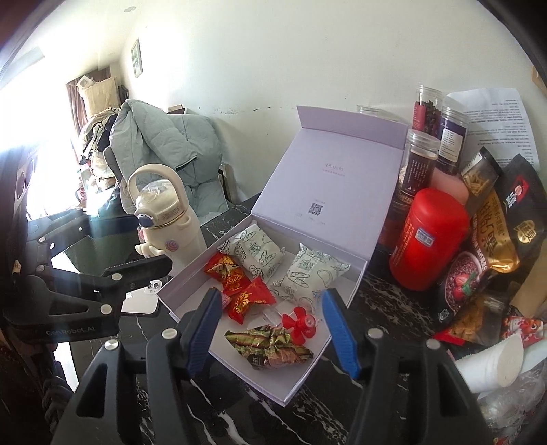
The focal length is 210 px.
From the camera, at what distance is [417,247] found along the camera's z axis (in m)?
0.256

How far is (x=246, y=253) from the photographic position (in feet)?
1.088

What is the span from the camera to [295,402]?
0.652 feet

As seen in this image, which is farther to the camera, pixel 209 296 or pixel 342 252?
pixel 342 252

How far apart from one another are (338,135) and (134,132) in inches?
30.56

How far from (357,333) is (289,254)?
0.986 feet

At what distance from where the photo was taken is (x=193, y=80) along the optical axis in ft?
2.609

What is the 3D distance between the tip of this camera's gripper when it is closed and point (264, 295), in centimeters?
16.5

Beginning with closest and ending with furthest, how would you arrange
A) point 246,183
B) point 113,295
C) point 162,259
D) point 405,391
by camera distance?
point 113,295
point 162,259
point 405,391
point 246,183

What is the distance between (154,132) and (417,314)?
3.270 ft

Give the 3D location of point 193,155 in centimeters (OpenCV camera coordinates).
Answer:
(-31.9, -33.0, 77.0)

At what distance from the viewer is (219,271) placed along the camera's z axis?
328 mm

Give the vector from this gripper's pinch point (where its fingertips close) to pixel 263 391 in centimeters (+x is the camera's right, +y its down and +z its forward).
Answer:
(-0.9, 12.3, 4.6)

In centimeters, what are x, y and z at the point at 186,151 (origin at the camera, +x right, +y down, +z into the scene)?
(-34.4, -34.5, 75.2)

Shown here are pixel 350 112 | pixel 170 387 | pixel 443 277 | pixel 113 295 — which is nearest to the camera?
pixel 170 387

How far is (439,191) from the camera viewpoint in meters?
0.247

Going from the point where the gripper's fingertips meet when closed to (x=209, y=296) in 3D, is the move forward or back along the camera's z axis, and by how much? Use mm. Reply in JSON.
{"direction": "back", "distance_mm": 20}

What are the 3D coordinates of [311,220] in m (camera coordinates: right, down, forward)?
(0.065, -0.027, 0.338)

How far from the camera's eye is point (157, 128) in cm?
68.8

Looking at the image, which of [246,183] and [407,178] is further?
[246,183]

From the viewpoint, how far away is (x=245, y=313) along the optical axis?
0.913 feet

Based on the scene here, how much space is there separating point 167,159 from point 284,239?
25.05 inches

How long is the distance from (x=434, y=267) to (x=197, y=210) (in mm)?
892

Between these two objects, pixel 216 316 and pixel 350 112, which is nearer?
pixel 216 316

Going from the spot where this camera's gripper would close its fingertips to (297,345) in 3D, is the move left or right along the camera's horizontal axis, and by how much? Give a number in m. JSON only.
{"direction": "right", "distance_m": 0.031}

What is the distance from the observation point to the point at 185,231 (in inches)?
11.68

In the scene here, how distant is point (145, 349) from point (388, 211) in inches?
14.75
